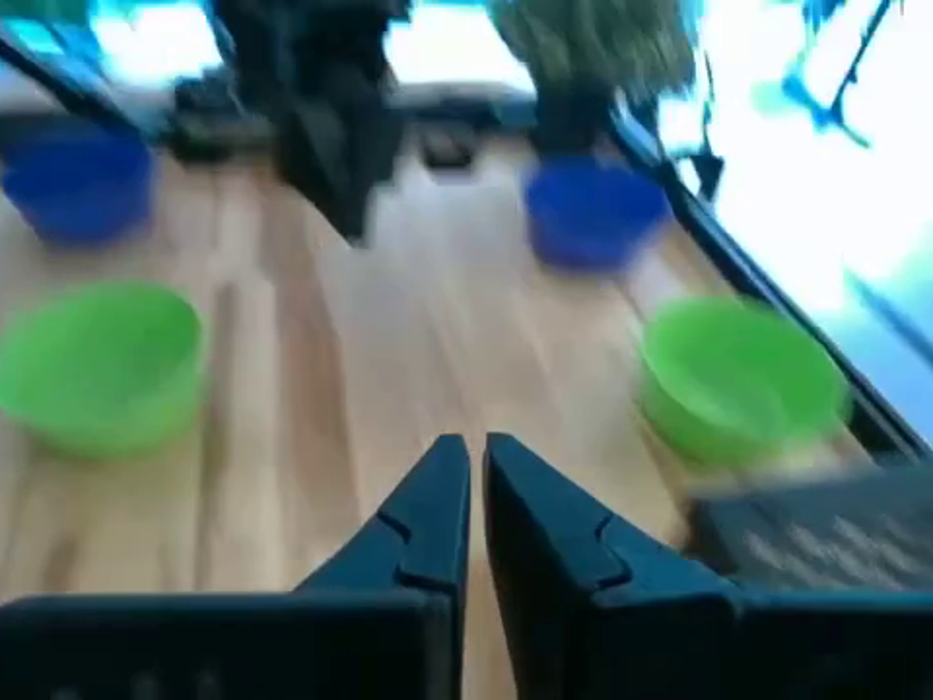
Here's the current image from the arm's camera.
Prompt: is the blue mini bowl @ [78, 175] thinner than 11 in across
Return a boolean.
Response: True

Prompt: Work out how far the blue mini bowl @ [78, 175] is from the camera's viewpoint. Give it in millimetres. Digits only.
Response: 544

